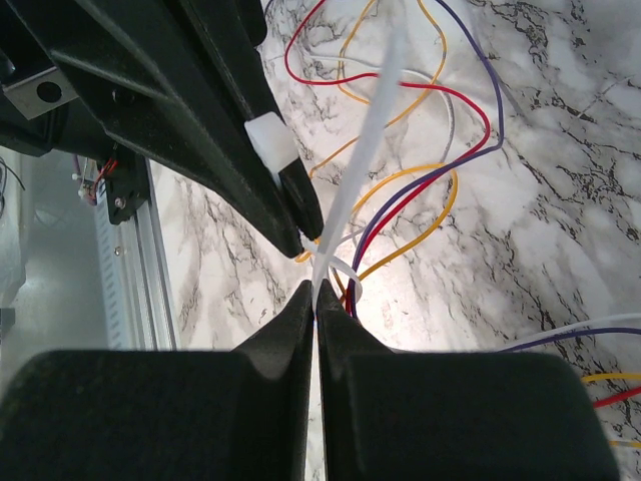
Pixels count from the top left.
Q: What distance separates point column 586, row 345 from point column 239, row 165?
A. 15 centimeters
B. 73 centimeters
C. 33 centimeters
A: A.
Q: Depth of point column 94, row 77 from the viewer?
A. 2 centimeters
B. 6 centimeters
C. 3 centimeters
D. 11 centimeters
A: D.
Q: Would you say point column 542, row 217 sits under 7 centimeters away from the camera?
A. Yes
B. No
A: B.
Q: Point column 459, row 324 vs point column 239, row 165: how much deeper into the scene is the first?
A. 45 centimeters
B. 17 centimeters
C. 11 centimeters
D. 28 centimeters
A: C.
Q: Compute the depth of point column 586, row 345 in camera coordinates.
A. 15 centimeters
B. 9 centimeters
A: A.
Q: Figure out whether point column 125, row 318 or point column 500, row 129 is nearer the camera.
A. point column 500, row 129
B. point column 125, row 318
A: A.
